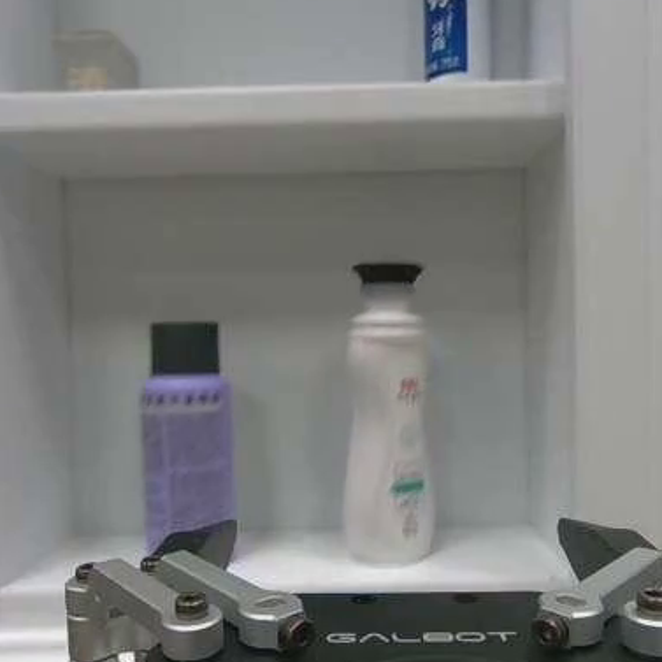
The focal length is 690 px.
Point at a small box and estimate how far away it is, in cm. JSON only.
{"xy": [99, 62], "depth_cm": 33.3}
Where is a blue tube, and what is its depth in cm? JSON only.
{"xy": [446, 11], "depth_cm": 34.5}
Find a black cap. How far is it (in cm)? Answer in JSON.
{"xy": [185, 350], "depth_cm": 32.3}
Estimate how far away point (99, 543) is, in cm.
36.9
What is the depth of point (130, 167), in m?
0.354
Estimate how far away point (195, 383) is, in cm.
32.4
